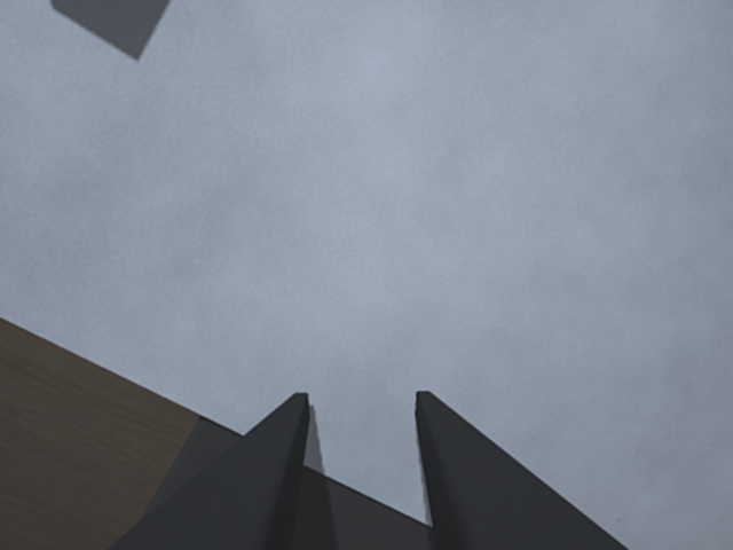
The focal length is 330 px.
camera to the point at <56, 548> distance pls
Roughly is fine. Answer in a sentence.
In this image, the depth of the point at <56, 548> is roughly 93 centimeters.

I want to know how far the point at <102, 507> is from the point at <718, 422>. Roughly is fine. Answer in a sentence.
The point at <718, 422> lies at a distance from the point at <102, 507> of about 133 centimeters.

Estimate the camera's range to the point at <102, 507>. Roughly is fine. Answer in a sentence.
Seen from the camera, the point at <102, 507> lies at a depth of 93 centimeters.

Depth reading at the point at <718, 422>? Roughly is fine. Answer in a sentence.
Relative to the camera, the point at <718, 422> sits at a depth of 12 centimeters.

